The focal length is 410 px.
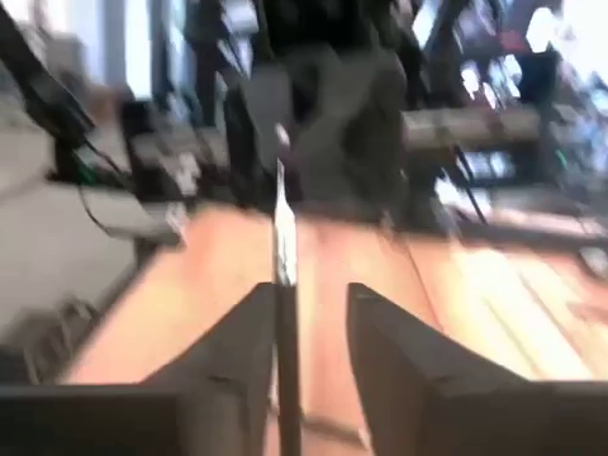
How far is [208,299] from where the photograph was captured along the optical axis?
1.419 ft

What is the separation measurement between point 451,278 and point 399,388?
518mm

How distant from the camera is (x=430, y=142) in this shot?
168 mm

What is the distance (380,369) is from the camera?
8.1 centimetres

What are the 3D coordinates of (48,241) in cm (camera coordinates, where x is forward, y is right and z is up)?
(211.3, -138.0, -7.2)

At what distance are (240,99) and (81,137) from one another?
2.086 ft

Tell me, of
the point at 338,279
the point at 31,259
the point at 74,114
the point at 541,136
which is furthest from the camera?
the point at 31,259

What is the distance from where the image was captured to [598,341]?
0.468 meters

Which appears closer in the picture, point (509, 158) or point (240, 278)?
point (509, 158)

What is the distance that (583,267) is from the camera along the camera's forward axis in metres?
0.640

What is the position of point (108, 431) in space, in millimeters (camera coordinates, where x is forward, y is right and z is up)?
(34, -17, -18)

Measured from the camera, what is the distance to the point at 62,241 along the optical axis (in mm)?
2135

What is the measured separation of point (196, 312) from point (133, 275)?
102 mm

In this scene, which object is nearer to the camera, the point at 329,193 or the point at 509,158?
the point at 329,193

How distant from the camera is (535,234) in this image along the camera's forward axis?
71.0 centimetres

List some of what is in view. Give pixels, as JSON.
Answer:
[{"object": "stick", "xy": [284, 241]}]

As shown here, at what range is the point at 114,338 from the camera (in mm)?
356

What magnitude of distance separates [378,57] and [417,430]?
12.0cm
